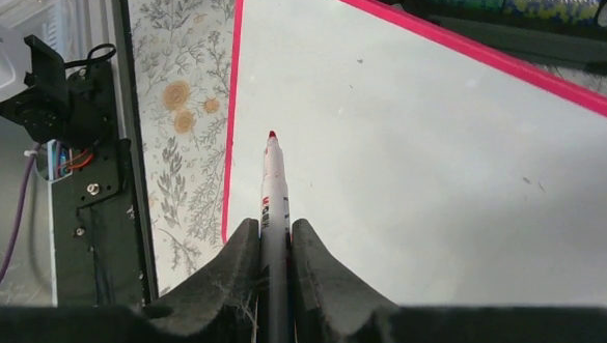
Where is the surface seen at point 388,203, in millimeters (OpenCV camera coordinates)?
(50, 19, 271)

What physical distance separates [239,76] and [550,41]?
262 mm

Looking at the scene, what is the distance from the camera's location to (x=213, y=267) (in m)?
0.10

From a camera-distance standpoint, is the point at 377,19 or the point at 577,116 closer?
the point at 577,116

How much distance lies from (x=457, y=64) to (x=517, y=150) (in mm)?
47

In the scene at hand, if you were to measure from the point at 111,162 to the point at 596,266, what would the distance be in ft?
1.63

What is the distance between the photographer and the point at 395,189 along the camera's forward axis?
0.859ft

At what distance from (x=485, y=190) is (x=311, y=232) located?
13.1cm

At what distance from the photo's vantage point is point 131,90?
0.57 meters

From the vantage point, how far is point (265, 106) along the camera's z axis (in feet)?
1.01

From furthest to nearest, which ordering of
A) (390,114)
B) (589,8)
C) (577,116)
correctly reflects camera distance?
1. (589,8)
2. (390,114)
3. (577,116)

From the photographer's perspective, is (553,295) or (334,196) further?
(334,196)

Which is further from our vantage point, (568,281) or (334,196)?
(334,196)

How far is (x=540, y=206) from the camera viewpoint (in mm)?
211

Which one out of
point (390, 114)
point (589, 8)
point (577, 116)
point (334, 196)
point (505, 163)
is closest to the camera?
point (577, 116)

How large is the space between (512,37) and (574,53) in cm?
5.0

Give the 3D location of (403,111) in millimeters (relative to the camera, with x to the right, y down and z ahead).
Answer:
(51, -31, 236)

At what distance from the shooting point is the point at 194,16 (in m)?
0.57

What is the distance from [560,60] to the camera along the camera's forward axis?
1.298 ft

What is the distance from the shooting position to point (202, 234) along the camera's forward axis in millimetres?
481

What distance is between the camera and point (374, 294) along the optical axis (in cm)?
8.5

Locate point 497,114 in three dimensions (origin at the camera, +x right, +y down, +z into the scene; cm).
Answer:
(8.6, -2.5, 20.5)

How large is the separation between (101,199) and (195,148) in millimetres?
135
